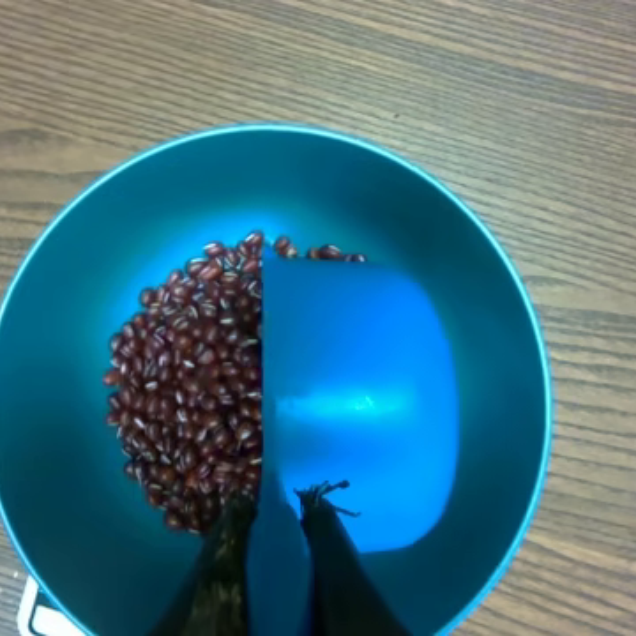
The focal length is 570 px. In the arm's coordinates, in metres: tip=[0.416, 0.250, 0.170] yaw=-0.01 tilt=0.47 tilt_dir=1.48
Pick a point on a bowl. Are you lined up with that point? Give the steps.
Bowl: at (302, 182)
Where the gripper would land: (281, 404)
Gap right in the picture ≈ 0.006 m
Gap up in the picture ≈ 0.085 m
Picture right, in the arm's axes = (cos(yaw), sin(yaw)) = (cos(-0.01), sin(-0.01)) = (1.000, -0.010)
Picture up, in the arm's axes = (-sin(yaw), cos(yaw)) = (0.010, 1.000)
Move = gap right · picture right + gap up · picture up = 0.006 · (1.000, -0.010) + 0.085 · (0.010, 1.000) = (0.007, 0.085) m
Target = tip + move = (0.416, 0.250) + (0.007, 0.085) = (0.423, 0.335) m
Distance to move = √(0.007² + 0.085²) = 0.085 m
Lined up (within 0.02 m)? 0.085 ≥ 0.02, so no
